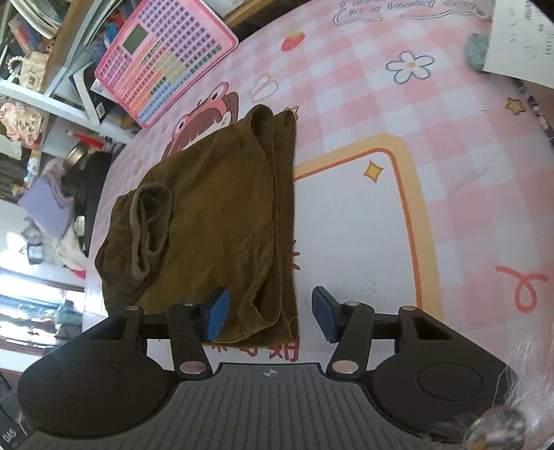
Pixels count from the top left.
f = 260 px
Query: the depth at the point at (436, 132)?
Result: 13.7 cm
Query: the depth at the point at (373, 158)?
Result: 16.5 cm
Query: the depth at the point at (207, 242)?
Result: 23.5 cm
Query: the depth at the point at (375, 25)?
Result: 18.7 cm
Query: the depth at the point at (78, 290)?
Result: 221.1 cm
